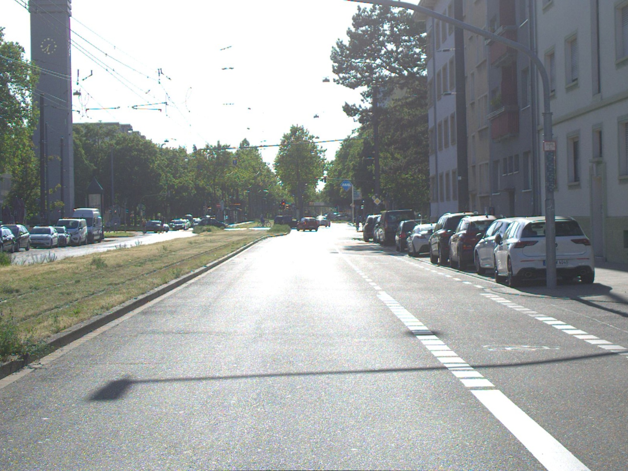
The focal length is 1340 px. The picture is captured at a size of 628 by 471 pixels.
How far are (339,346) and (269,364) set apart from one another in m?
2.15

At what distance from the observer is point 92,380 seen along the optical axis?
41.5 ft

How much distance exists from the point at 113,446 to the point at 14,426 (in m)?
1.26

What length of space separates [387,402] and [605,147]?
3015 centimetres

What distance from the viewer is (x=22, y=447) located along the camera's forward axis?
9.05m

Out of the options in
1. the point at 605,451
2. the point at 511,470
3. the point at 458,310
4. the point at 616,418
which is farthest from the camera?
the point at 458,310

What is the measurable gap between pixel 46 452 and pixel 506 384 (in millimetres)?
4821

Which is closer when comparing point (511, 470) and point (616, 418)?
point (511, 470)

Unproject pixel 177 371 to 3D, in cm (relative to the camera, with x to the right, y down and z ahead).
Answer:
(-137, 134, 1341)

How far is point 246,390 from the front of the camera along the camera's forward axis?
38.8 ft

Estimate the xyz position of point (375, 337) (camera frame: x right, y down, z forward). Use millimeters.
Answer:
(771, 1276, 17005)

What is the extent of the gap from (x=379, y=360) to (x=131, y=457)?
601cm

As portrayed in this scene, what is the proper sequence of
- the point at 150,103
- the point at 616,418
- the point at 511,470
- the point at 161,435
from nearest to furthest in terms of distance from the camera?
the point at 511,470 → the point at 161,435 → the point at 616,418 → the point at 150,103

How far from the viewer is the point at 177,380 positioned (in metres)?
12.6

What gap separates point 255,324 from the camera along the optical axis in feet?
62.8

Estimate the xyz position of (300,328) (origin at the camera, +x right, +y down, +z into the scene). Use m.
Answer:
(-0.19, 1.27, 18.38)

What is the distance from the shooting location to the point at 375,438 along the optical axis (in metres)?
9.29

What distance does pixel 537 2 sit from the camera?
51.9 metres

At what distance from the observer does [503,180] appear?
61132 millimetres

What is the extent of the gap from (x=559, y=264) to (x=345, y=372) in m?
14.7

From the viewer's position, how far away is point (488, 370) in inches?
521

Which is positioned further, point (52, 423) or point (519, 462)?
point (52, 423)

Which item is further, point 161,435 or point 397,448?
point 161,435
